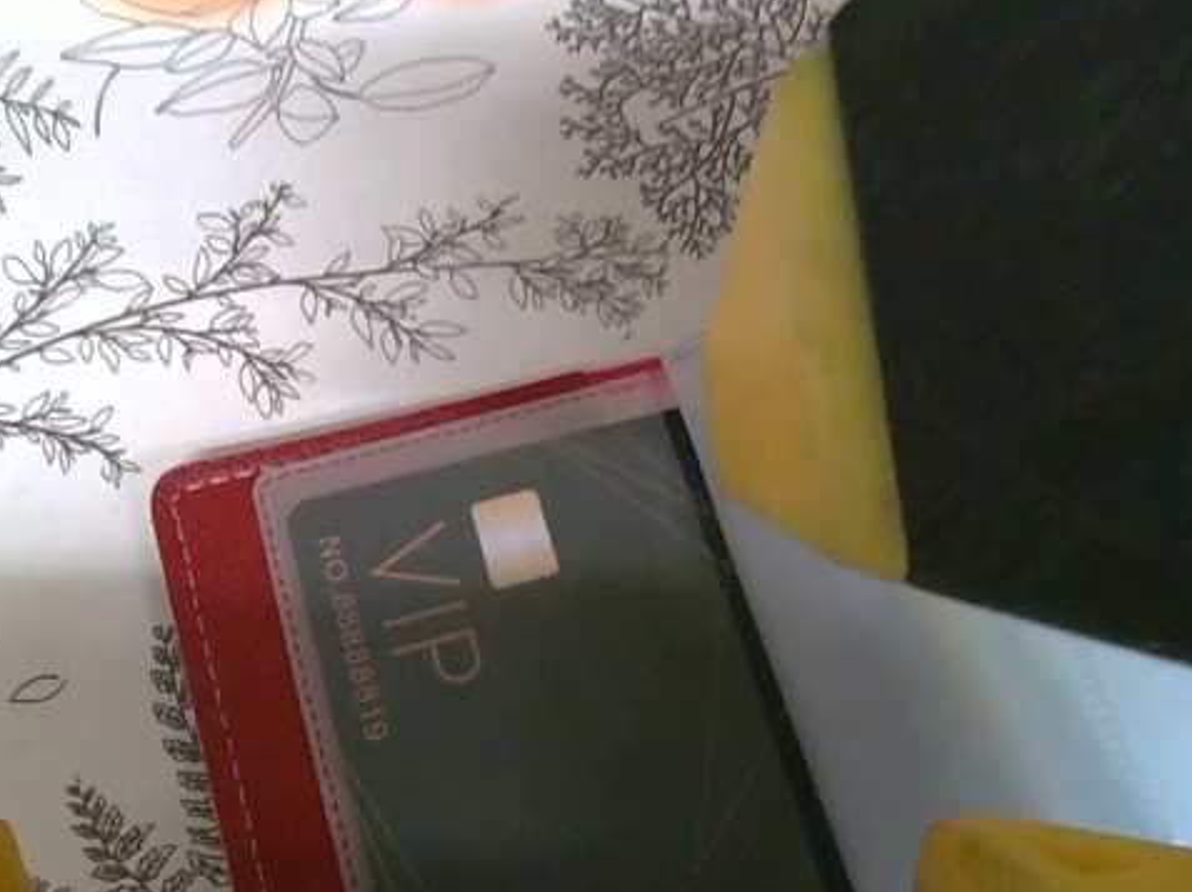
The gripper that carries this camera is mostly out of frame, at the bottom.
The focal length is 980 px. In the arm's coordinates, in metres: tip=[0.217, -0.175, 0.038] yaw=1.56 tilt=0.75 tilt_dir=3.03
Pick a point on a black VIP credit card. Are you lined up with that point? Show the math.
Black VIP credit card: pixel (605, 775)
Where the gripper would land if lowered vertically: (488, 844)
Error right in the picture ≈ 0.014 m
Error up in the picture ≈ 0.007 m
Picture right, in the arm's axes = (cos(yaw), sin(yaw)) = (cos(1.56), sin(1.56)) = (0.011, 1.000)
Picture up, in the arm's axes = (-sin(yaw), cos(yaw)) = (-1.000, 0.011)
Move = error right · picture right + error up · picture up = 0.014 · (0.011, 1.000) + 0.007 · (-1.000, 0.011) = (-0.007, 0.014) m
Goal = tip + move = (0.217, -0.175) + (-0.007, 0.014) = (0.210, -0.161) m
Distance to move = √((-0.007)² + 0.014²) = 0.016 m
Lined up (within 0.02 m)? 0.016 < 0.02, so yes
